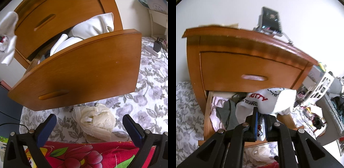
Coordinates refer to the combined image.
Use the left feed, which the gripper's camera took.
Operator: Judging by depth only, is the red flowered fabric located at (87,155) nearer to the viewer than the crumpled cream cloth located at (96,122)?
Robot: yes
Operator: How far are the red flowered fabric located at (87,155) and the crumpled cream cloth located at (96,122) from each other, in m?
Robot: about 0.167 m
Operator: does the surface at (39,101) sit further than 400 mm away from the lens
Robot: no
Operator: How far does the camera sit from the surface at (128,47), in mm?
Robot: about 81 mm
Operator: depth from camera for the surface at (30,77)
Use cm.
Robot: about 12.3 cm
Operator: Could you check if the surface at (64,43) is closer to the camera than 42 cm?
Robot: yes
